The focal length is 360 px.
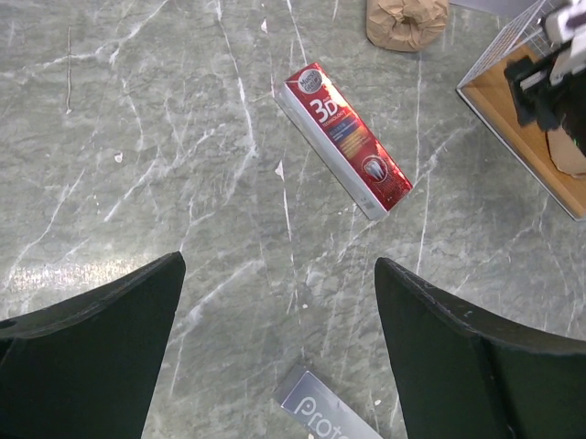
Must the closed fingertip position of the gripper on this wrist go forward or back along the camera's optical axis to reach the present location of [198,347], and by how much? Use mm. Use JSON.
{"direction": "forward", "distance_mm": 214}

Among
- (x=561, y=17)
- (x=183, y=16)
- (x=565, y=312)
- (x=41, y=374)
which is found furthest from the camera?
(x=565, y=312)

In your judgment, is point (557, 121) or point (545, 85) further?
point (557, 121)

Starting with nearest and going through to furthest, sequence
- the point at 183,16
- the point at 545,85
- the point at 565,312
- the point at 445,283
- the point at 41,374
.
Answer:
the point at 41,374 < the point at 545,85 < the point at 183,16 < the point at 445,283 < the point at 565,312

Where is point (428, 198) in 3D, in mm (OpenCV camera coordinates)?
(189, -33, 495)

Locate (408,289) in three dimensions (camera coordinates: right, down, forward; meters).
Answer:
(0.035, 0.020, 0.107)

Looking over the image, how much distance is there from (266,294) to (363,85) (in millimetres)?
315

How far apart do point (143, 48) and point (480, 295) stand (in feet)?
1.75

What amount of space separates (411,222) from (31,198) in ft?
1.42

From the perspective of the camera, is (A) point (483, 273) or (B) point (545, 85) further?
(A) point (483, 273)

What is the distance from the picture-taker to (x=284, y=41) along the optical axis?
468mm

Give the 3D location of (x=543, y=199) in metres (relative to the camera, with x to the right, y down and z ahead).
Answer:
(0.406, -0.035, 0.572)

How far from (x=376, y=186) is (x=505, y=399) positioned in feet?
1.23

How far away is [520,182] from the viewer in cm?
56.3

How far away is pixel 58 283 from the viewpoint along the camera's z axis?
33.4 centimetres

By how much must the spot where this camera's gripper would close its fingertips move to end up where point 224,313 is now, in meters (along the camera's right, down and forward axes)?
(-0.065, 0.079, 0.229)

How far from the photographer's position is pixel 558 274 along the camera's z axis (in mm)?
551

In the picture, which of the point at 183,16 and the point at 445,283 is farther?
the point at 445,283

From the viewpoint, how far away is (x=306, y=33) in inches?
18.98

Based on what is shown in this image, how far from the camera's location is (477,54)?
588mm

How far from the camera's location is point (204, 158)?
403 mm

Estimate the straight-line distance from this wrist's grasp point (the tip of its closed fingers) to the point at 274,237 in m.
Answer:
0.26

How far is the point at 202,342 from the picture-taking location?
366mm

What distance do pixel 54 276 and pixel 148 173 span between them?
13.4 centimetres

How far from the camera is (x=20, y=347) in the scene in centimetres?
6.1

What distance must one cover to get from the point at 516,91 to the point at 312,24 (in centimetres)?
28.7

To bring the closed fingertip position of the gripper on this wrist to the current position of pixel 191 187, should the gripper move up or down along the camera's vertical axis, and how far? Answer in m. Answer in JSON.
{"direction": "up", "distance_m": 0.056}
